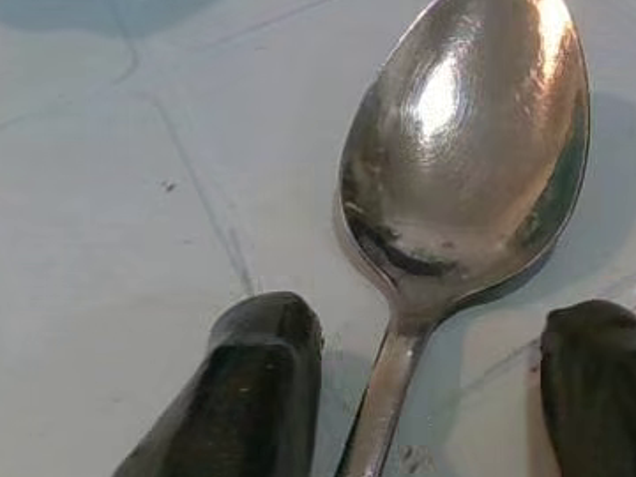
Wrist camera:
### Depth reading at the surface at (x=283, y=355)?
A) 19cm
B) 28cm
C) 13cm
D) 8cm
D) 8cm

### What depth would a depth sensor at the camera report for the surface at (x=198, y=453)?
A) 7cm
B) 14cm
A) 7cm

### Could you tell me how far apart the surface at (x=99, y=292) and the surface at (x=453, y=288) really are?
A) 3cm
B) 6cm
B) 6cm

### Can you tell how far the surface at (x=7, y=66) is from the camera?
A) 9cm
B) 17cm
B) 17cm

